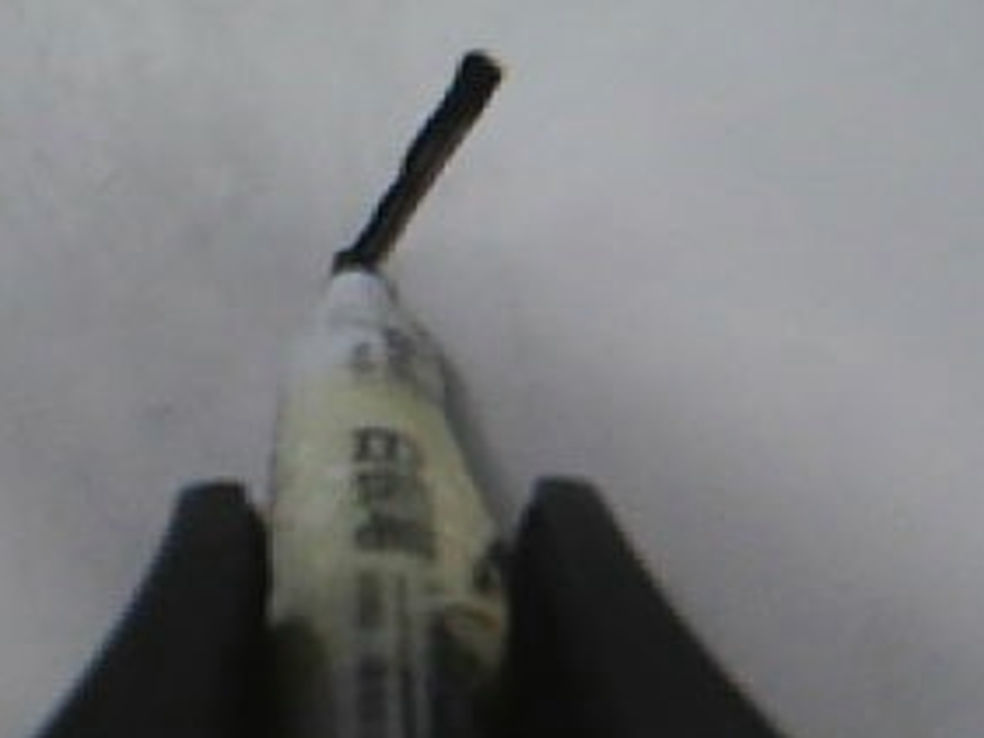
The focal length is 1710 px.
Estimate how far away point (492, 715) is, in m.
0.095
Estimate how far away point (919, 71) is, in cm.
16.0
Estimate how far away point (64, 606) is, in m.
0.217
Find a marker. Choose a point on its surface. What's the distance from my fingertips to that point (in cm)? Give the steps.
Where the fingertips would meet: pixel (412, 623), depth ≈ 11.7 cm
Marker: pixel (383, 543), depth ≈ 10.2 cm
Ahead = object depth - fingertip depth = 10.2 - 11.7 = -1.5 cm
Right of the fingertips ≈ -0.2 cm
Down from the fingertips ≈ -0.9 cm
Total distance = sqrt(ahead^2 + right^2 + down^2) = sqrt((-1.5)^2 + (-0.2)^2 + (-0.9)^2) = 1.8 cm
